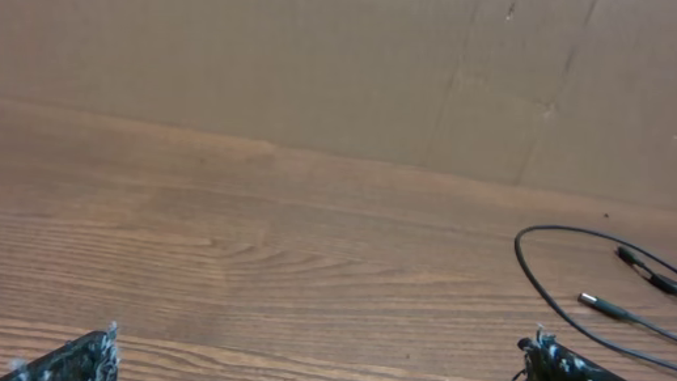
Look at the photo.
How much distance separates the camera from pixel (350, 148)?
~632 millimeters.
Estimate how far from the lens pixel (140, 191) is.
~444 millimeters.
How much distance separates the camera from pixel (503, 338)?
~348 millimeters.
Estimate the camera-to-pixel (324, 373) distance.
~287 millimeters.
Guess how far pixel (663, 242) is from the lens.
~563 millimeters.
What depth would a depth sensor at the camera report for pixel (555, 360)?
~84 millimeters.
